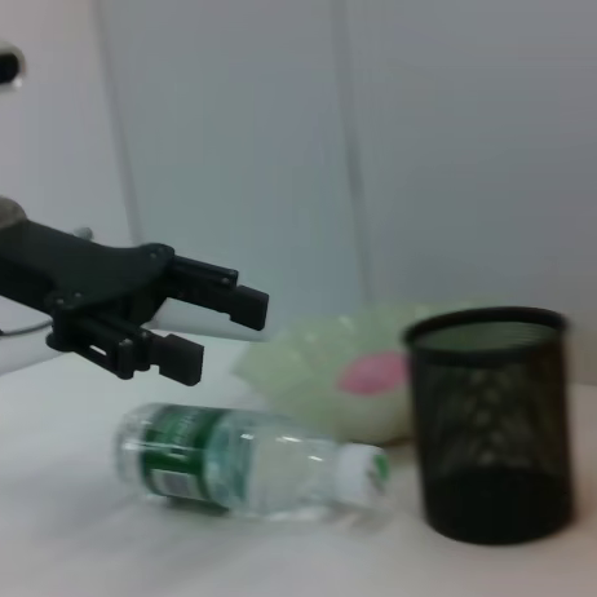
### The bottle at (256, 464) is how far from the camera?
43.9 centimeters

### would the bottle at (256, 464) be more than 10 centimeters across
No

